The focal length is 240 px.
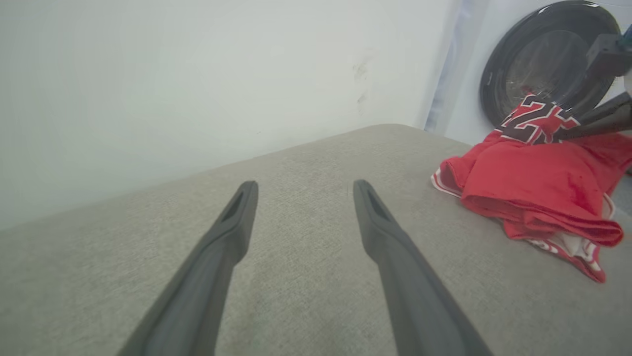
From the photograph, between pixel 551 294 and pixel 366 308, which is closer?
pixel 366 308

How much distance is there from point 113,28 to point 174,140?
19.1 centimetres

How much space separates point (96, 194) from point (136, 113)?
15.5 centimetres

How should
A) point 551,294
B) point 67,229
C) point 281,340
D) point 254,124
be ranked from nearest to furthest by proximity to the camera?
point 281,340, point 551,294, point 67,229, point 254,124

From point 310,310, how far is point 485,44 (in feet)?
3.563

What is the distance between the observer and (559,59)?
79.7 centimetres

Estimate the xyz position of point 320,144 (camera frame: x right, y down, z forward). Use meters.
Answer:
(0.008, -0.045, 0.461)

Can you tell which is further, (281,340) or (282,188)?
(282,188)

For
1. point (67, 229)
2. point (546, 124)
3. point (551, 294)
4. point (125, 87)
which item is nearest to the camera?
point (551, 294)

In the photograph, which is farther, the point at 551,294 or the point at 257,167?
the point at 257,167

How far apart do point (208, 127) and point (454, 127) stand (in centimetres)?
97.6

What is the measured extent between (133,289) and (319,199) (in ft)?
0.634

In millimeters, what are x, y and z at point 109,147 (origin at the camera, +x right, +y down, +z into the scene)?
(-343, -34, 389)

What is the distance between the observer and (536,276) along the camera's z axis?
219 mm

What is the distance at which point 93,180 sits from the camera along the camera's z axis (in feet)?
1.281

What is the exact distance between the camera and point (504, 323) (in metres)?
0.177

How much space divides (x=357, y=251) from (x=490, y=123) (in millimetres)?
1003

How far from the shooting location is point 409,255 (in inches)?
2.62

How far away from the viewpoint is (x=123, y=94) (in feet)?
1.237

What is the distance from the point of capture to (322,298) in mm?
181

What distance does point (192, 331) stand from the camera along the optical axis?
0.055 meters

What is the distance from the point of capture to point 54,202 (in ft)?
1.196

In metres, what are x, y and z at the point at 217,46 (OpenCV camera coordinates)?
(-0.182, -0.224, 0.441)
